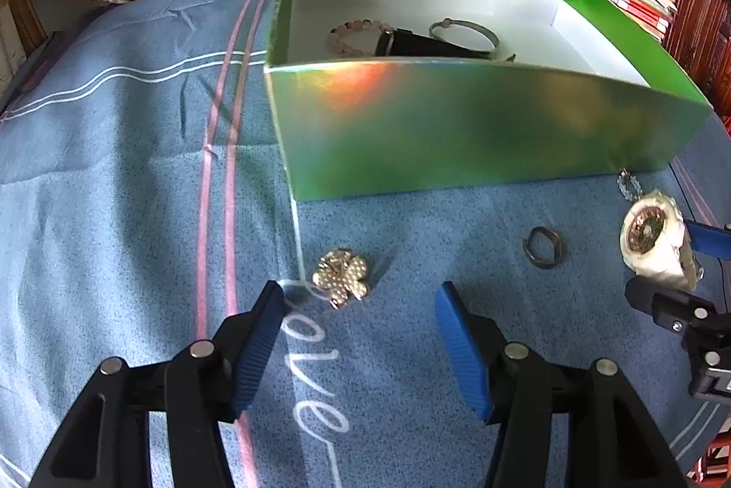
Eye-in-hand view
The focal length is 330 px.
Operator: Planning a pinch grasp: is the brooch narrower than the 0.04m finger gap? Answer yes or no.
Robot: yes
